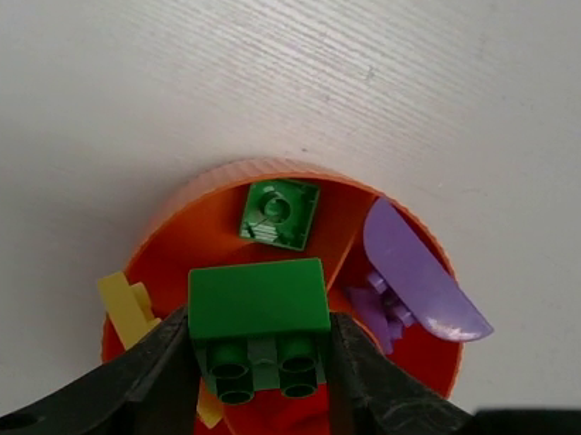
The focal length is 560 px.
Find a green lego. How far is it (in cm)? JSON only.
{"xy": [259, 317], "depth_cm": 12.4}
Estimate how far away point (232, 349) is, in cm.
12.5
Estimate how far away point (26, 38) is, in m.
0.26
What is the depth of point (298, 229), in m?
0.27
